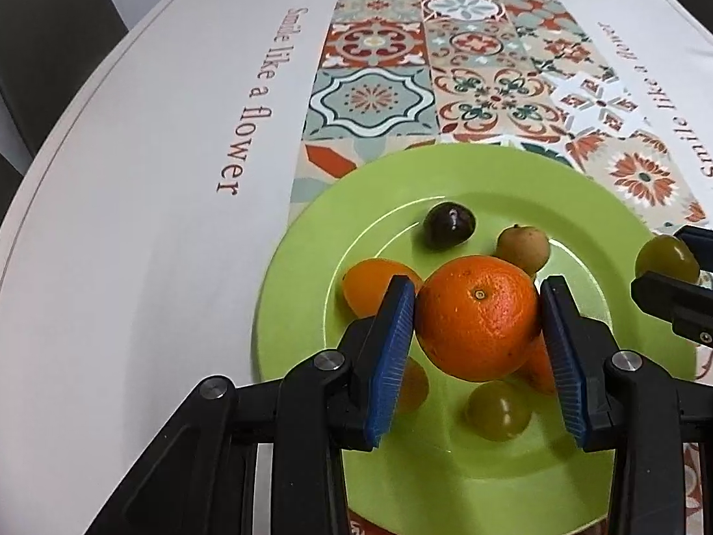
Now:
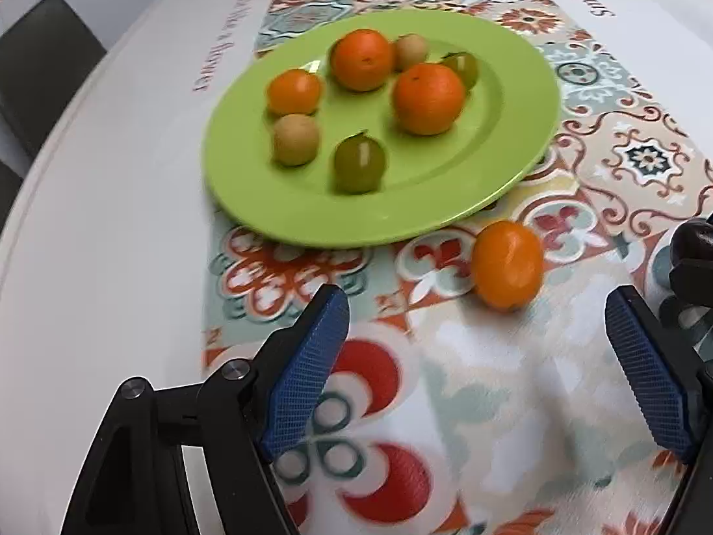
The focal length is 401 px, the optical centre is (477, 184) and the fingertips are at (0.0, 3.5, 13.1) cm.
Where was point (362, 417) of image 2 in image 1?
out of view
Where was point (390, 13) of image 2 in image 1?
[485, 136]
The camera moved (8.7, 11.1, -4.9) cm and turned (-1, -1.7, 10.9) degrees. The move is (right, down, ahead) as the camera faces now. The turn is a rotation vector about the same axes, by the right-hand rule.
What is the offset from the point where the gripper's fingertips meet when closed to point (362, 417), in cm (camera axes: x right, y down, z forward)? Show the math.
In image 1: out of view, so can't triangulate
Estimated depth ≈ 12.9 cm
Right of the camera ≈ -4.3 cm
Down from the camera ≈ 8.8 cm
Offset = (right, down, depth) − fingertips = (-4.3, 8.8, 12.9) − (0.0, 3.5, 13.1) = (-4.3, 5.3, -0.2) cm
Between the fingers? no
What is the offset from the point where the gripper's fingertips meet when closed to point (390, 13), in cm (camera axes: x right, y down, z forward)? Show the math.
In image 1: (485, 136)
Lens distortion: too large to triangulate
Estimated depth ≈ 29.8 cm
Right of the camera ≈ -7.0 cm
Down from the camera ≈ -13.8 cm
Offset = (right, down, depth) − fingertips = (-7.0, -13.8, 29.8) − (0.0, 3.5, 13.1) = (-7.0, -17.3, 16.7) cm
Between the fingers? no
